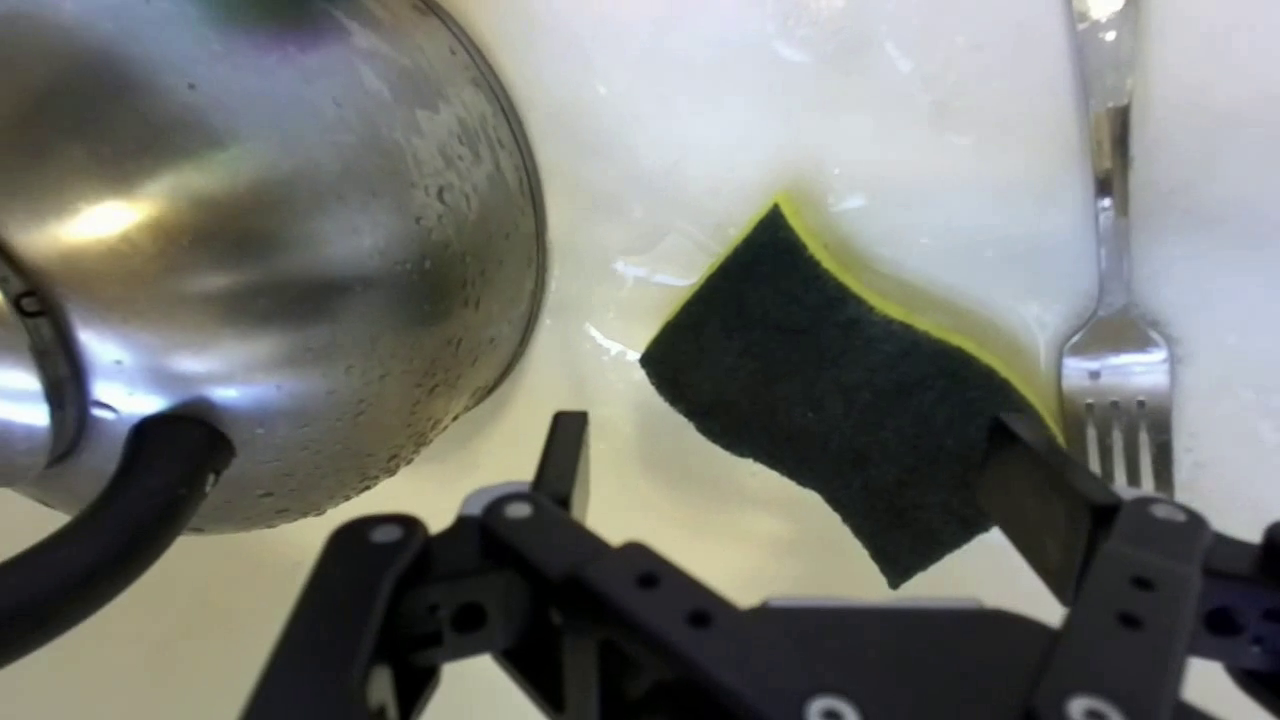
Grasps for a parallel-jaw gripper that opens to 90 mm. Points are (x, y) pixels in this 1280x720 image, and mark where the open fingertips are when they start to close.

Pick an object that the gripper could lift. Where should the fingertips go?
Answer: [[757, 478], [928, 284]]

